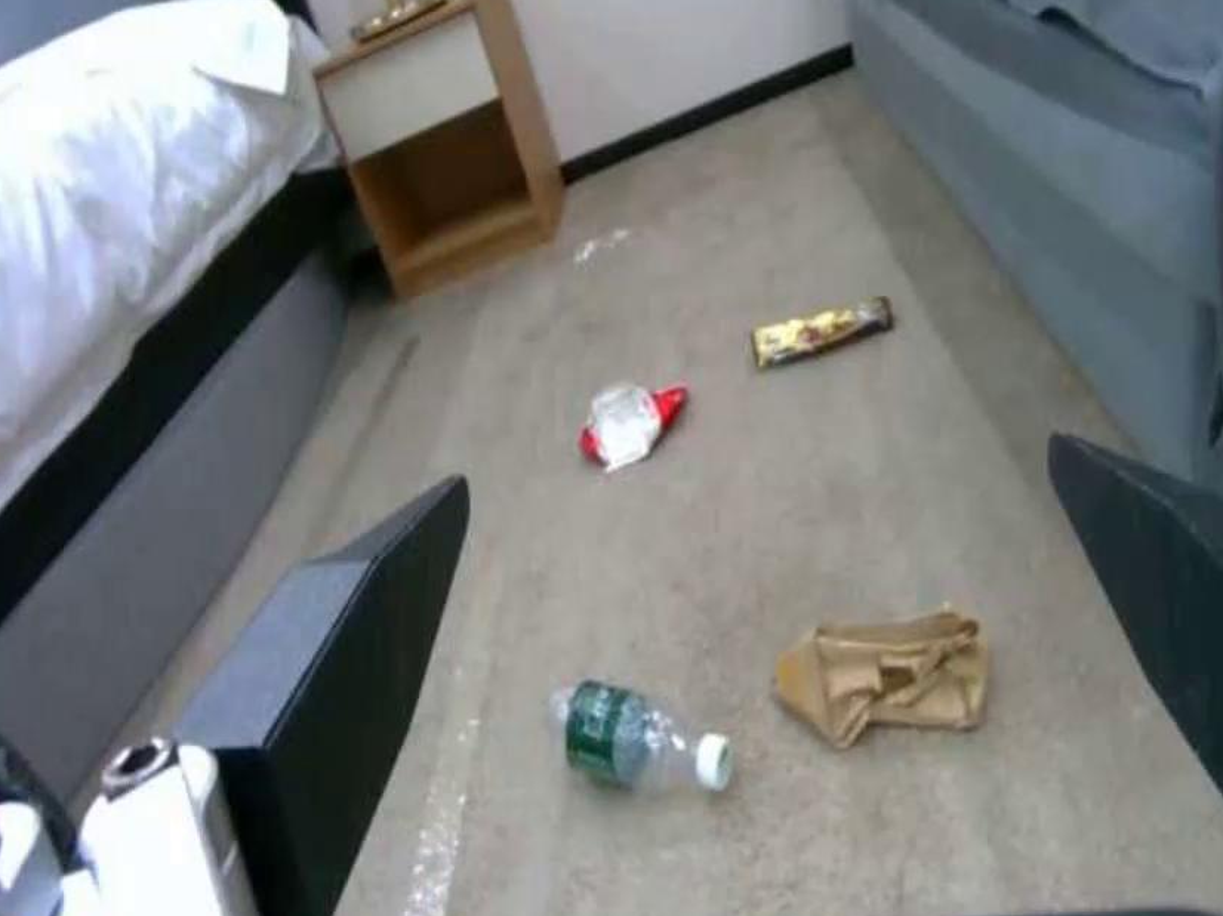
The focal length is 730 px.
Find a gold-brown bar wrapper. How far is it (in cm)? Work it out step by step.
Location: (822, 329)
Edges: (752, 350), (892, 314)
Span in the image = √((892 − 752)² + (350 − 314)²) = 145 px
Physical span ≈ 20.3 cm
Depth = focal length × physical span ÷ span in the image = 730 × 20.3 ÷ 145 = 102.2 cm
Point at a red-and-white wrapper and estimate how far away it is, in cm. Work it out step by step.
Location: (630, 422)
Edges: (582, 427), (668, 429)
Span in the image = √((668 − 582)² + (429 − 427)²) = 86 px
Physical span ≈ 12.2 cm
Depth = focal length × physical span ÷ span in the image = 730 × 12.2 ÷ 86 = 103.6 cm
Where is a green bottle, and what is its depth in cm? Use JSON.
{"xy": [630, 742], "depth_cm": 62.8}
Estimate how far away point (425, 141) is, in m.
1.895
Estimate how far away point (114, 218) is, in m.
1.027
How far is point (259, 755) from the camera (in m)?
0.067
